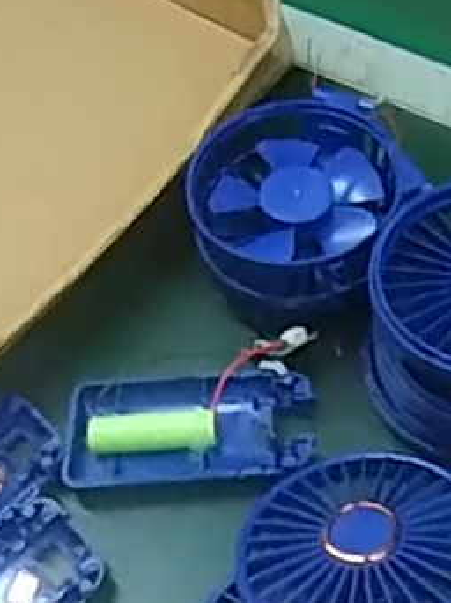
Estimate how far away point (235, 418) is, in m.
0.392
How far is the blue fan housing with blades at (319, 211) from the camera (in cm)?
45.0
